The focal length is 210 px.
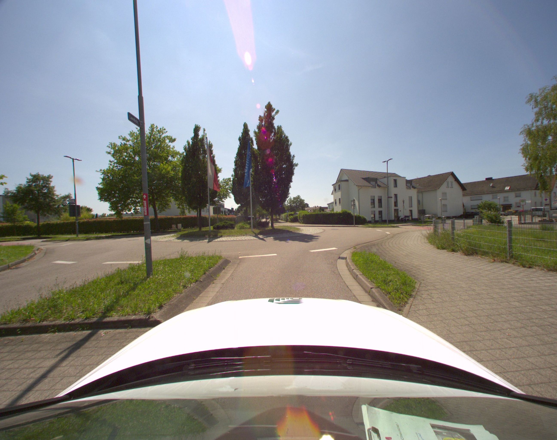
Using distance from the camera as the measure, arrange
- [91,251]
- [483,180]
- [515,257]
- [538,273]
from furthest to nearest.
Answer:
[483,180]
[91,251]
[515,257]
[538,273]

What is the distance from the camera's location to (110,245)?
45.0ft

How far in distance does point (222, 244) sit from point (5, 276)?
25.1ft

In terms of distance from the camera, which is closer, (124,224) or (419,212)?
(124,224)

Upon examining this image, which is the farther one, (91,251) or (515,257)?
(91,251)

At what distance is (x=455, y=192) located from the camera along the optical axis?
163 feet

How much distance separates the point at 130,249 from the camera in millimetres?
11686

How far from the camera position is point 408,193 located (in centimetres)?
4295

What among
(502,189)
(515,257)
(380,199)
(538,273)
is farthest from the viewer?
(502,189)

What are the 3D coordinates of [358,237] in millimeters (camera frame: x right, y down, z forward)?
(5063, 1230, 13866)

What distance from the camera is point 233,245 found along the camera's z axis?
37.5 feet

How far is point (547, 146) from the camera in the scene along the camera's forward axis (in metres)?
17.8

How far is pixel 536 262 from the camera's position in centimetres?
494

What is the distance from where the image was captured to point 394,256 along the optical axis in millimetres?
7175

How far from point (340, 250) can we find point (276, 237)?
569cm

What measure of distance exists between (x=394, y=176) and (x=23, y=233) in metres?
63.7

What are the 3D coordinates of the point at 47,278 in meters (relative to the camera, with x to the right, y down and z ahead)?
(-7.15, 1.78, 6.34)

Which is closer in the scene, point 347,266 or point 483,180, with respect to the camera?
point 347,266

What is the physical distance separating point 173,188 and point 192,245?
69.5 feet

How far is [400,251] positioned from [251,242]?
773cm

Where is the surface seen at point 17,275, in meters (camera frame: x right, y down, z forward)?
(-8.60, 1.83, 6.77)

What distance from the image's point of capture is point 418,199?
44167mm

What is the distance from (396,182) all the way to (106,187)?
45720 mm
